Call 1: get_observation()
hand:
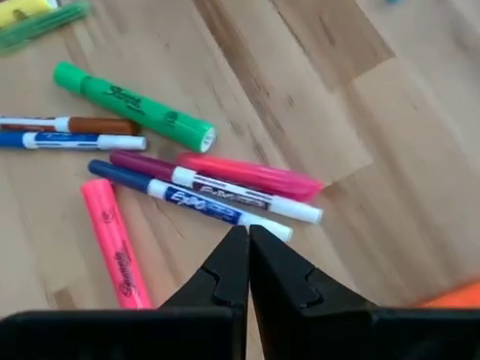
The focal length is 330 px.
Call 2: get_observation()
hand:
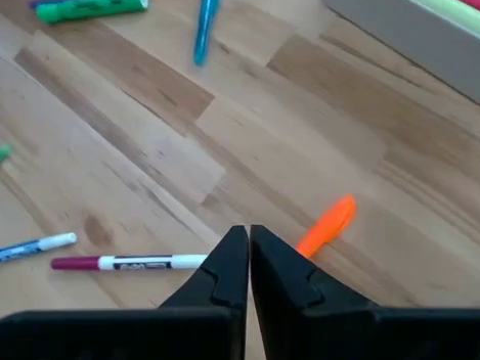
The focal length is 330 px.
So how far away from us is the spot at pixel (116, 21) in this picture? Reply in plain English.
It's about 327 mm away.
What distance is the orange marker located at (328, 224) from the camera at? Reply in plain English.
The orange marker located at (328, 224) sits about 231 mm away.
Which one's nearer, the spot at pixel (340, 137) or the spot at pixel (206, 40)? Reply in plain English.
Closer: the spot at pixel (340, 137)
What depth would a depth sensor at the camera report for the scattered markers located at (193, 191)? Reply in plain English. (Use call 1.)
Approximately 200 mm.
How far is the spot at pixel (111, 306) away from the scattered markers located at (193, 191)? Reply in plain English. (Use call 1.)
Roughly 90 mm in a straight line.
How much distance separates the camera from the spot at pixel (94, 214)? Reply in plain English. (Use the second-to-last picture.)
Its depth is about 199 mm.
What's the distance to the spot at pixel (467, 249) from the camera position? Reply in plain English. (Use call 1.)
Approximately 181 mm.
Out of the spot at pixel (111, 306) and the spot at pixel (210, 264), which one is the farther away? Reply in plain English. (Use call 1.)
The spot at pixel (111, 306) is the more distant one.
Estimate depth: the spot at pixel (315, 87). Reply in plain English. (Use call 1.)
About 207 mm.
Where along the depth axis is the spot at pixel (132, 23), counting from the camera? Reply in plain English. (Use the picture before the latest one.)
Around 235 mm.
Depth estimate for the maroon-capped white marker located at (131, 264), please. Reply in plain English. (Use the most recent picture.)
Somewhere near 257 mm.
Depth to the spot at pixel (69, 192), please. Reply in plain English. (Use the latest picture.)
Looks like 288 mm.
